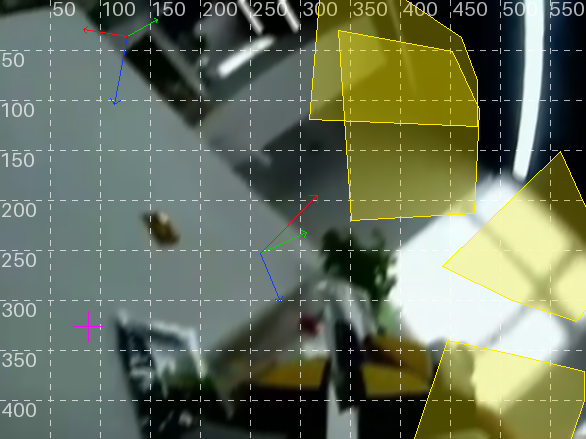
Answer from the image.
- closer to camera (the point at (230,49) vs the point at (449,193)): the point at (449,193)
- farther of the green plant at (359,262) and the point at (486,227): the point at (486,227)
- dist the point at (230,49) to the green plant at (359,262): 14.9 feet
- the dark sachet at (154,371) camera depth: 0.8 feet
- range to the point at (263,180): 12.4 feet
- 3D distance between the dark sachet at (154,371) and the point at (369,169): 10.4 feet
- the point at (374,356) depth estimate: 0.4 feet
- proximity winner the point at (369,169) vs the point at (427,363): the point at (427,363)
